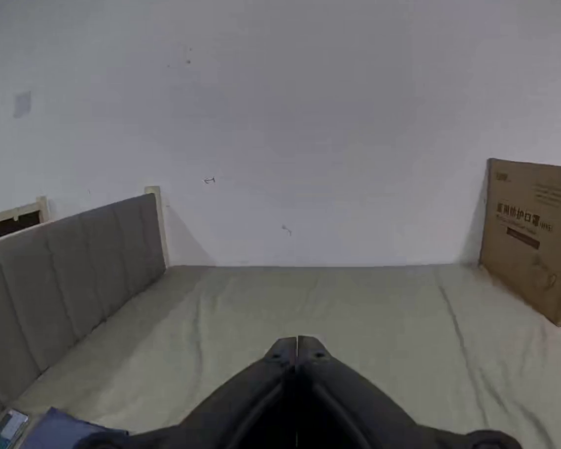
Q1. How far does the camera sit from point (x=529, y=316)?
A1. 63.9 centimetres

Q2. How far does the camera sit from point (x=507, y=385)?
A2. 41.6 centimetres

Q3. How far does the camera sit from point (x=178, y=199)?
A3. 122.5 centimetres

Q4. How far does the camera sit from point (x=101, y=124)?
A4. 117.0 centimetres

Q5. How far does the camera sit from point (x=190, y=361)?
A5. 62.1 centimetres

